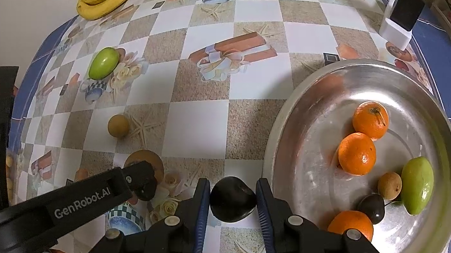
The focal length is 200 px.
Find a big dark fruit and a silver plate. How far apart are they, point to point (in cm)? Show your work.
Big dark fruit: at (231, 198), depth ≈ 12.0 cm
Silver plate: at (295, 112), depth ≈ 15.5 cm
Gap in the image plane ≈ 7.9 cm
Depth gap = 15.5 − 12.0 = 3.5 cm
Distance = √(gap in the image plane² + depth gap²) = √(7.9² + 3.5²) = 8.6 cm
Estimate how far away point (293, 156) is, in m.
0.161
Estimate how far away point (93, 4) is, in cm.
31.5
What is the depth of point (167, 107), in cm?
20.9
